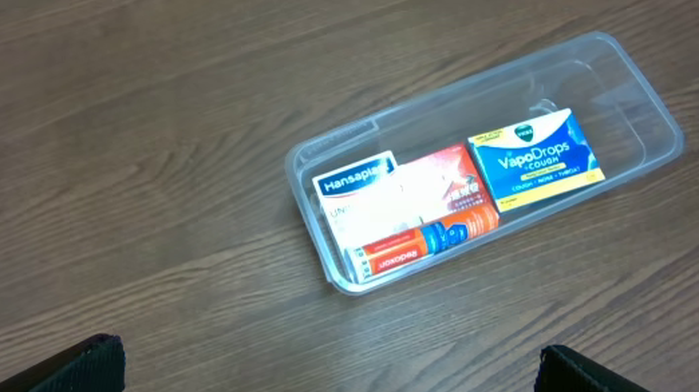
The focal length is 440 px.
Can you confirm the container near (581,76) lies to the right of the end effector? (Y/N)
Y
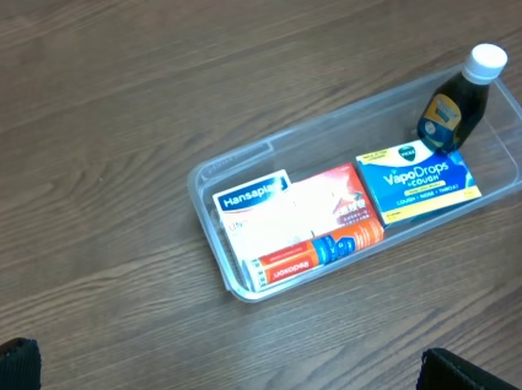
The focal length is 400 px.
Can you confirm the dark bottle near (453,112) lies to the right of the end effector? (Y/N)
Y
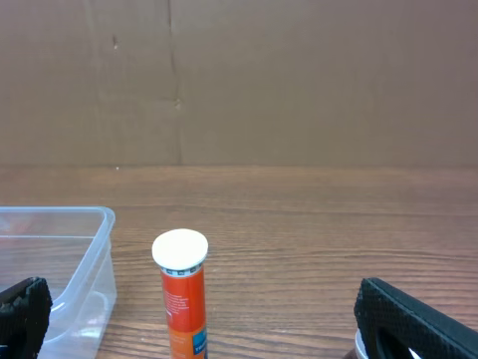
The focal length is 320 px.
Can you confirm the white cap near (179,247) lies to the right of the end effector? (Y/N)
N
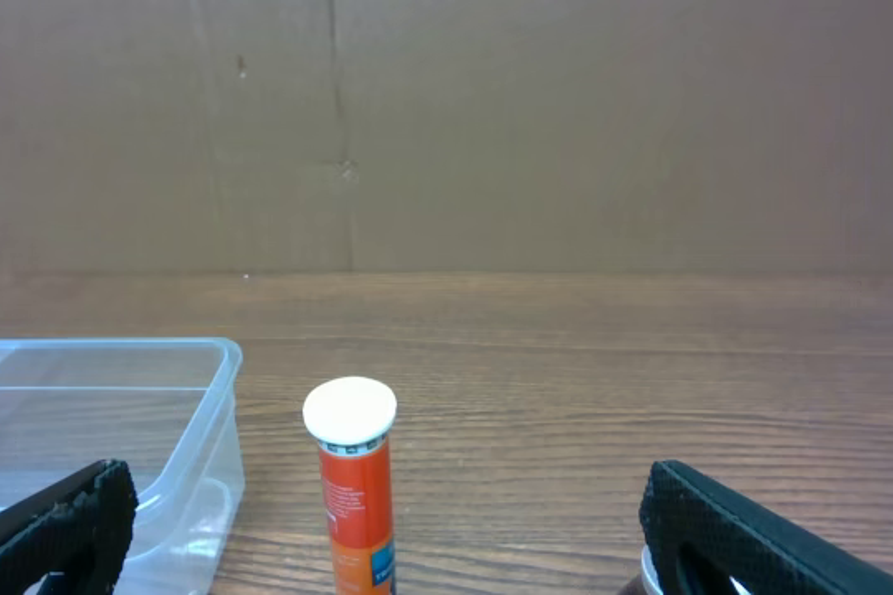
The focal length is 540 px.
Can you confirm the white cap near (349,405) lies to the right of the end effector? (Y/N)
N
